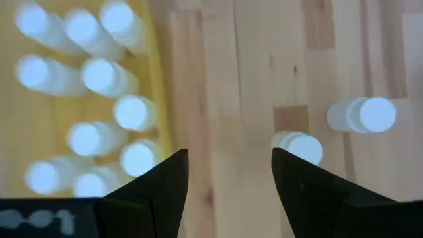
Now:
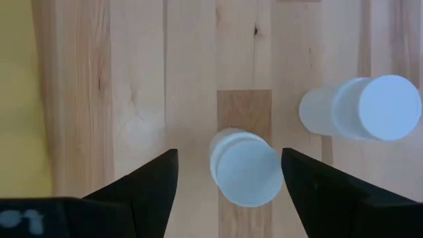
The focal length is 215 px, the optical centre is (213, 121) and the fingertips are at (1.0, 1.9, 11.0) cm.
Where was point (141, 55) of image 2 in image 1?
[225, 88]
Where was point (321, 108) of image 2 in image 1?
[341, 116]
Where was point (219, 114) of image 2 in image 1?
[275, 121]
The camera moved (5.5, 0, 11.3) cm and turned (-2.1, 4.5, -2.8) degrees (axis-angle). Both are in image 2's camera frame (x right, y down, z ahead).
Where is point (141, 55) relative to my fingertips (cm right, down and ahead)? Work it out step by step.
Same point in image 1: (225, 88)
Lens distortion: small
With the camera's turn undone = (225, 88) rotated by (2.1, -4.5, 2.8) degrees = (210, 80)
Disparity in x = 210 − 141 = 69 px
Pixels from centre = 210 − 213 = -3 px
Depth = (focal length × move right − pixels from centre × move ahead) ÷ disparity = (215 × 5.5 − (-3) × 11.3) ÷ 69 = (1182.5 − (-33.9)) ÷ 69 = 1216.4 ÷ 69 = 17.6 cm
Right of the camera = (x − centre x) × depth ÷ focal length = (141 − 213) × 17.6 ÷ 215 = -5.9 cm
Down from the camera = (y − centre y) × depth ÷ focal length = (55 − 121) × 17.6 ÷ 215 = -5.4 cm
Offset = (right, down, depth) − fingertips = (-5.9, -5.4, 17.6) − (1.0, 1.9, 11.0) = (-6.9, -7.3, 6.6) cm
Would closing now pinch that exact spot? no
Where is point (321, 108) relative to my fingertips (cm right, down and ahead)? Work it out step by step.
Same point in image 1: (341, 116)
Lens distortion: small
With the camera's turn undone = (341, 116) rotated by (2.1, -4.5, 2.8) degrees = (319, 114)
Disparity in y = 114 − 108 = 6 px, too small to triangulate
Estimated depth ≈ 14.6 cm
Right of the camera = (x − centre x) × depth ÷ focal length = (321 − 213) × 14.6 ÷ 215 = 7.3 cm
Down from the camera = (y − centre y) × depth ÷ focal length = (108 − 121) × 14.6 ÷ 215 = -0.9 cm
Offset = (right, down, depth) − fingertips = (7.3, -0.9, 14.6) − (1.0, 1.9, 11.0) = (6.3, -2.8, 3.6) cm
Would closing now pinch that exact spot? no
